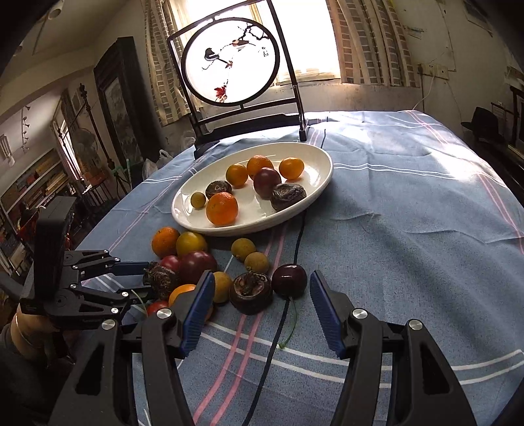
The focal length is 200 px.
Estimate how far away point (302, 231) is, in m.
0.22
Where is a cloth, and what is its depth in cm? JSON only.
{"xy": [409, 213], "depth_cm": 19.3}
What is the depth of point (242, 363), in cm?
12.3
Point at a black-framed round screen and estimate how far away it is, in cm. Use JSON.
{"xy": [229, 62], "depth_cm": 44.4}
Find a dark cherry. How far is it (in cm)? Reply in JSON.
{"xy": [290, 281], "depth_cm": 15.5}
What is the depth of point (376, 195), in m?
0.24
